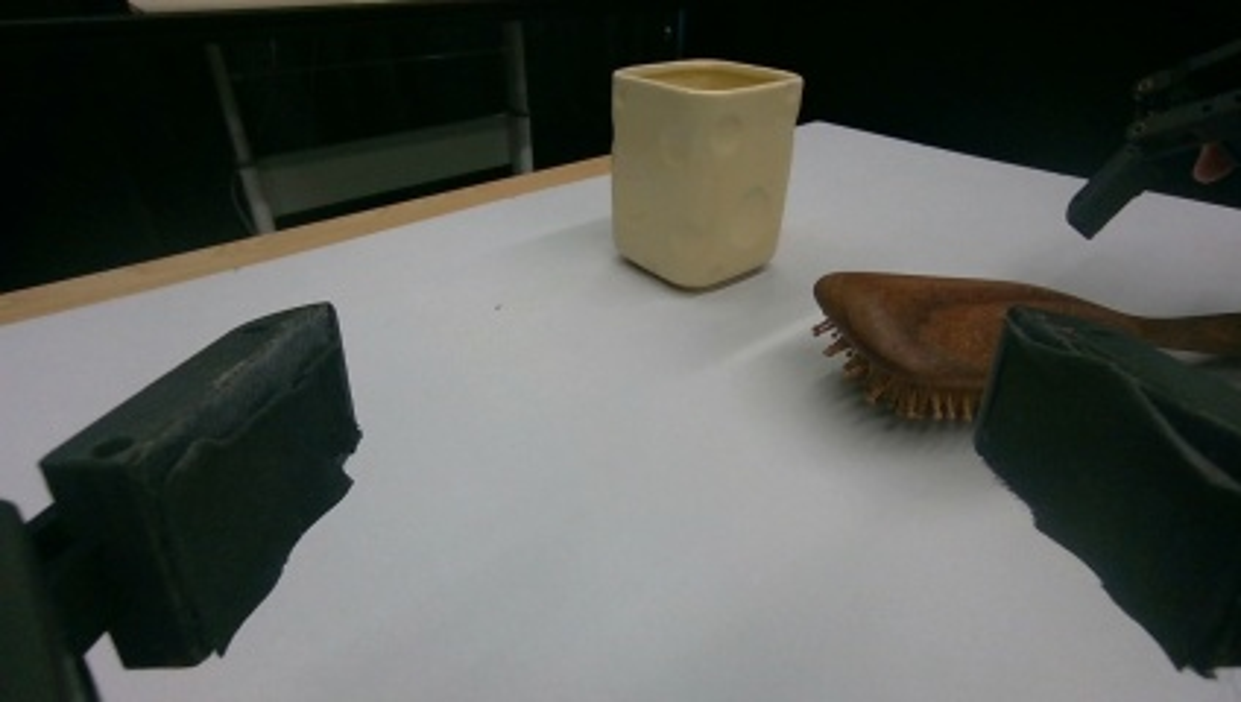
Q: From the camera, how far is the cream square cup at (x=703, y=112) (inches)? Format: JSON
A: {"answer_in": 12.0}
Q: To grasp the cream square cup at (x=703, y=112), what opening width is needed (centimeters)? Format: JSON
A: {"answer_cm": 9.8}
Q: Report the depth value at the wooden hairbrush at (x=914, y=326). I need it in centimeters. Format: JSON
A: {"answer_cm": 25.7}
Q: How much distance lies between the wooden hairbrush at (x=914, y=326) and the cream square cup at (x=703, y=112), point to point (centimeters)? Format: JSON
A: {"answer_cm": 13.9}
